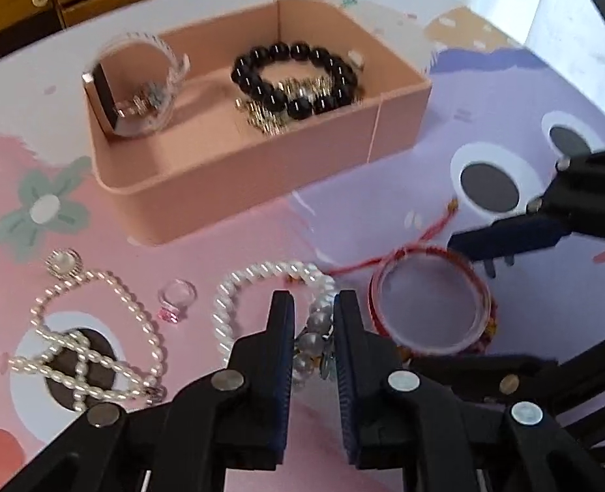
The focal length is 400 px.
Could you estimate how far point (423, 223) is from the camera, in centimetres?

20.8cm

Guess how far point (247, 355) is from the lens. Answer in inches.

3.6in

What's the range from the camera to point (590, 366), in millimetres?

95mm

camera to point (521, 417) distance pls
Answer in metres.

0.065m

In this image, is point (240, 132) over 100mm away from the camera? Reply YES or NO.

YES

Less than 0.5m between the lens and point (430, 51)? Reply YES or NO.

YES

